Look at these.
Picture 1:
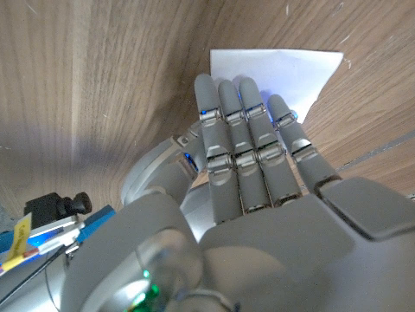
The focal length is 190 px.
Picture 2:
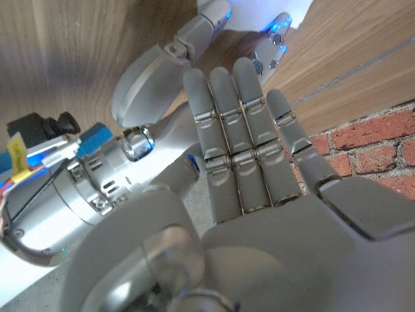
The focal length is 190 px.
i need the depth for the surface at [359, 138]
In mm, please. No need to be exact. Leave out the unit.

461

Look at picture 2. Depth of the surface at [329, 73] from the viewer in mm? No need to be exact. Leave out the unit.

269

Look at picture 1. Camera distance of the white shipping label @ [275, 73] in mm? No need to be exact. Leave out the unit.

158

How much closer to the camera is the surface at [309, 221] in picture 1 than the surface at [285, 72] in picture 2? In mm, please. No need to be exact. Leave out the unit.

203

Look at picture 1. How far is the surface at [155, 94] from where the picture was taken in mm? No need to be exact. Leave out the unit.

184

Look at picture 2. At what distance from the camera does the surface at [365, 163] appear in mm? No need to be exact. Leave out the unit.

445

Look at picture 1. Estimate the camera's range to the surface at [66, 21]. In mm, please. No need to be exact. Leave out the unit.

139

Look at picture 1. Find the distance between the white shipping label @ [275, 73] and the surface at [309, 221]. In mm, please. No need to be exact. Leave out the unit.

133

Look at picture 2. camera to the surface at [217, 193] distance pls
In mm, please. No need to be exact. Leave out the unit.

97

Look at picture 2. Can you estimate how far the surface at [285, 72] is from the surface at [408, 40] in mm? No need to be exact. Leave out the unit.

148

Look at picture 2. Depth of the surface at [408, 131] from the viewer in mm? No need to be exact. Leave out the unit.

384

